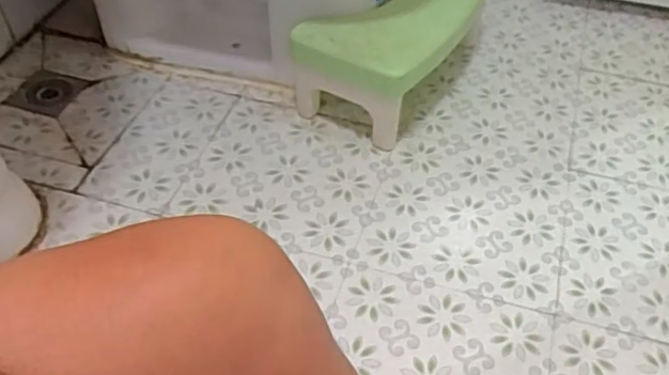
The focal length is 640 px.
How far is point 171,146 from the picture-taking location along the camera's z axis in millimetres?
1107

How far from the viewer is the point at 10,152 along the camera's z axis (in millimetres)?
1109

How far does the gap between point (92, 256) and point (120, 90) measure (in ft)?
3.001

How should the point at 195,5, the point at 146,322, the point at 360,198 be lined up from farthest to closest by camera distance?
the point at 195,5, the point at 360,198, the point at 146,322

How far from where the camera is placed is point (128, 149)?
1.120 meters

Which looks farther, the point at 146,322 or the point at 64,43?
the point at 64,43

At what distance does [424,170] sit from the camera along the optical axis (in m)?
1.069

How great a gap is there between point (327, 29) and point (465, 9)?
0.242 meters

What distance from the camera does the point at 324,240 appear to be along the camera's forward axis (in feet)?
3.182

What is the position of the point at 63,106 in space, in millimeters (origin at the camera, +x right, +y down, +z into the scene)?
(-492, -147, 1217)

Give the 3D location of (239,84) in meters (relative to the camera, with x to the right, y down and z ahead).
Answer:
(-0.173, -0.189, 1.211)

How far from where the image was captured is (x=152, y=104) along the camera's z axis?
1200 millimetres

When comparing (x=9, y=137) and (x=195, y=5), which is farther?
(x=195, y=5)

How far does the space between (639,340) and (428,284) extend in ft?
0.995

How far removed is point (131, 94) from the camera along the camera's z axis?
121.8 centimetres

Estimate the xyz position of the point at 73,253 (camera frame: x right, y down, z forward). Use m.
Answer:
(-0.149, 0.039, 0.379)

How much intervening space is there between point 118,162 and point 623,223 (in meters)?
0.836

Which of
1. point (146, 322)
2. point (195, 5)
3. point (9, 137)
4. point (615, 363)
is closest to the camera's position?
point (146, 322)

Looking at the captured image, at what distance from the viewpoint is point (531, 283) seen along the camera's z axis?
90.9 cm

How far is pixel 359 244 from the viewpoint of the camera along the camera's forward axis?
3.138 feet

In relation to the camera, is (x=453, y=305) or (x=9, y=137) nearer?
(x=453, y=305)

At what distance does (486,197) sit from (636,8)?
2.303ft

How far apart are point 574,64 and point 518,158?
0.329 metres
